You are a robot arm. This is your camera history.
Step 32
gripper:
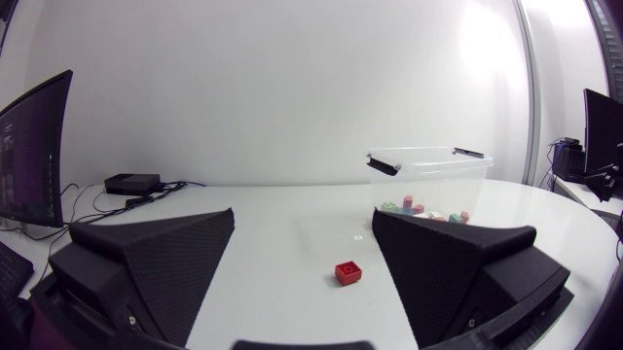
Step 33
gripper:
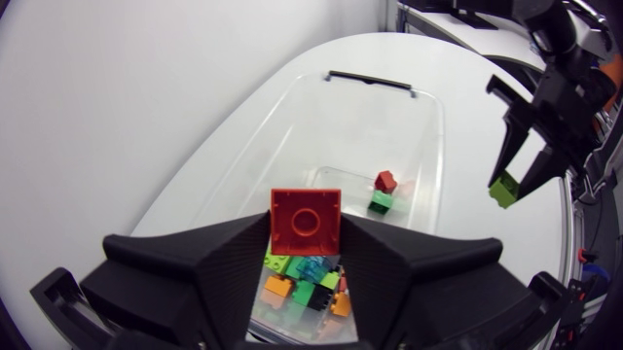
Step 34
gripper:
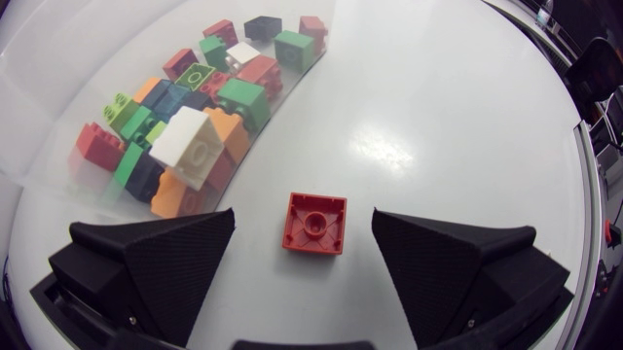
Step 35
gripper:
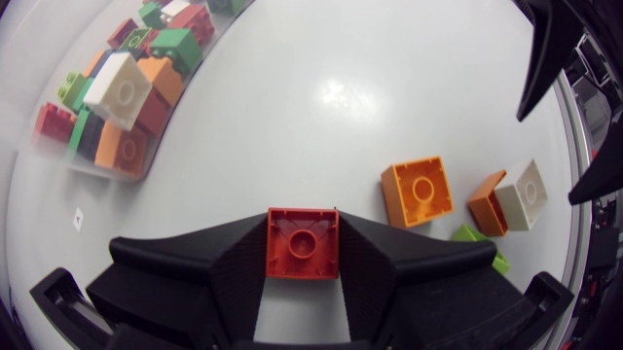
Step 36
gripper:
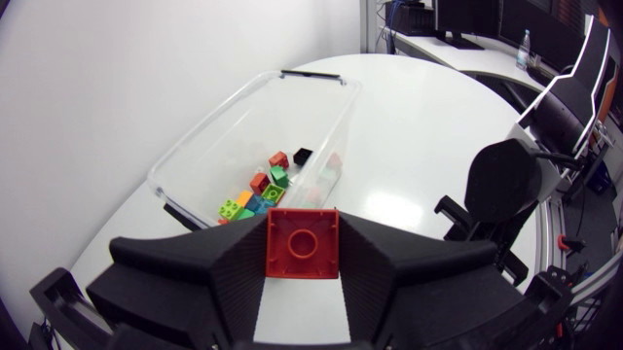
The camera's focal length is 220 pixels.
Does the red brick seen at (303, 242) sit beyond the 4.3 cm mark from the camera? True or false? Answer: true
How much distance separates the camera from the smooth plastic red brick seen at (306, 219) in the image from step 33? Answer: about 10.0 cm
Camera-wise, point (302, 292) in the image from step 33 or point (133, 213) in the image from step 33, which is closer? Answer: point (302, 292) in the image from step 33
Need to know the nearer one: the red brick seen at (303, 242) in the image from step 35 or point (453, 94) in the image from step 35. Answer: the red brick seen at (303, 242) in the image from step 35
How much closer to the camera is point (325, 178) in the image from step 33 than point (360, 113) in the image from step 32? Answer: 39.8 cm
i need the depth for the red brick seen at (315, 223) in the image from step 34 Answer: about 12.0 cm
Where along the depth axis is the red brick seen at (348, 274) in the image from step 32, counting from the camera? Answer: about 31.0 cm
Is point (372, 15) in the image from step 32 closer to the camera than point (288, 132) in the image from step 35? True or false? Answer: false
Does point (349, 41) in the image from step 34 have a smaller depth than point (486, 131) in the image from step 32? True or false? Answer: true
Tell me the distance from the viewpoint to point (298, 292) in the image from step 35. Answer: about 10.3 cm
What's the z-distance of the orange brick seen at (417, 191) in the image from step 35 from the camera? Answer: about 10.5 cm
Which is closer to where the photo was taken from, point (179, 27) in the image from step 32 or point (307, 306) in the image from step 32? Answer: point (307, 306) in the image from step 32
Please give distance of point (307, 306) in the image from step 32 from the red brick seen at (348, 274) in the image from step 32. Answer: about 8.7 cm
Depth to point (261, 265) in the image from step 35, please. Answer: about 8.2 cm
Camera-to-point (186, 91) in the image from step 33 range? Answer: about 41.2 cm
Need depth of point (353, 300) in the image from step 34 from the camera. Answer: about 11.1 cm
